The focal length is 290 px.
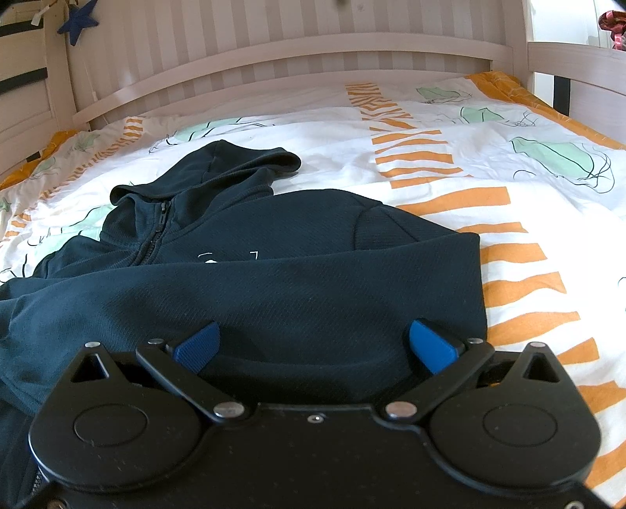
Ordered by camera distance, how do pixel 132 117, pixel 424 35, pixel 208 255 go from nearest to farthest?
pixel 208 255 → pixel 424 35 → pixel 132 117

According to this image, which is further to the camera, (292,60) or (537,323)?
(292,60)

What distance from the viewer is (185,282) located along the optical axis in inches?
5.41

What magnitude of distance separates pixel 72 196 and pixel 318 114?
540 millimetres

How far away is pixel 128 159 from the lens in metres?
0.596

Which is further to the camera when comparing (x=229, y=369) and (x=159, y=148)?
(x=159, y=148)

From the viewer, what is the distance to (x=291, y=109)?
64.0 centimetres

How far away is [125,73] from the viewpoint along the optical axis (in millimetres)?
817

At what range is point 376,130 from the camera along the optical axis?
40.7 cm

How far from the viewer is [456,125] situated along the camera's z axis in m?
0.359

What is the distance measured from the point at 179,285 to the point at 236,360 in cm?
5.0

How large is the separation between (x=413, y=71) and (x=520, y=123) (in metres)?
0.514

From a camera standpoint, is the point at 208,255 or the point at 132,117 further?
the point at 132,117

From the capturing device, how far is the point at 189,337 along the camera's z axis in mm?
96

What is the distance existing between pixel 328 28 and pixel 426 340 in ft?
3.386

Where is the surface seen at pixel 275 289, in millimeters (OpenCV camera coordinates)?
(-19, 14, 135)

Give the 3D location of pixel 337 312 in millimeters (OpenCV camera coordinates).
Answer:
(9, 24, 129)

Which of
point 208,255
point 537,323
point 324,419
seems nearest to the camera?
point 324,419

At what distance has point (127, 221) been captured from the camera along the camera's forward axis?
256 mm

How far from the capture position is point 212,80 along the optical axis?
0.869 m

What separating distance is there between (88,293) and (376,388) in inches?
6.44

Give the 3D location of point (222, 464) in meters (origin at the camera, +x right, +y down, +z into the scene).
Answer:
(-0.017, 0.037, 0.041)

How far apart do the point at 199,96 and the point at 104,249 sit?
0.903 m
